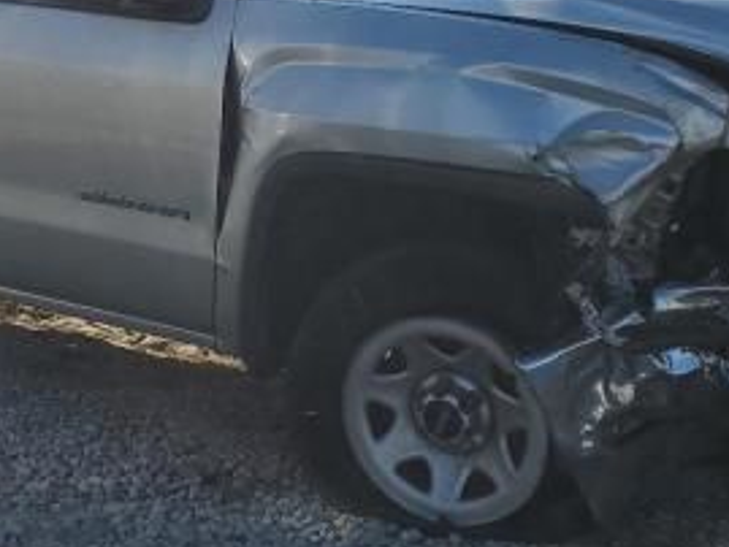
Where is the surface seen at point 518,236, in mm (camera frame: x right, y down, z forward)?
(386, -95, 3826)

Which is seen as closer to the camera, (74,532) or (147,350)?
(74,532)

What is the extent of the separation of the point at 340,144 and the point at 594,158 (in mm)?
667

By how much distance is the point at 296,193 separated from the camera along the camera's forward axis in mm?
3965

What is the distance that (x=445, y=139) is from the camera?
3.65 meters

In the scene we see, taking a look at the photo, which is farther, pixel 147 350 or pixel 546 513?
pixel 147 350

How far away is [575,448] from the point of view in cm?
354

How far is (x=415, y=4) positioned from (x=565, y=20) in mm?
400

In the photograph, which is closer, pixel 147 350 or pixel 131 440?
pixel 131 440

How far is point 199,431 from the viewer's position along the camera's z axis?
15.5 ft

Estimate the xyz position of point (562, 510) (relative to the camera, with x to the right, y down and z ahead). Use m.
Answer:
(0.49, 0.58, 3.86)

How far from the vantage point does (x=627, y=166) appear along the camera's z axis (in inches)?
136

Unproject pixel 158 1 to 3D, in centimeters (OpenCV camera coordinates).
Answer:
(-57, -76, 406)

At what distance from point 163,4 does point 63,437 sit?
1.44 metres

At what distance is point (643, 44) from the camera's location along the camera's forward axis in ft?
11.8

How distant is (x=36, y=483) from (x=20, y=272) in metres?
0.66

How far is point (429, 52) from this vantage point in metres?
3.70

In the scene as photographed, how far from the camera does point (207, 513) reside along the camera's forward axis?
13.6 ft

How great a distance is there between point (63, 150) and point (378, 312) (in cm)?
110

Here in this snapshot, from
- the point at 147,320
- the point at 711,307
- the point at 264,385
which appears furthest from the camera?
the point at 264,385

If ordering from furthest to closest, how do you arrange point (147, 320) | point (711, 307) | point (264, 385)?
point (264, 385), point (147, 320), point (711, 307)

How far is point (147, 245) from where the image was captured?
13.8 ft

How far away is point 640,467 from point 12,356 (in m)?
2.69
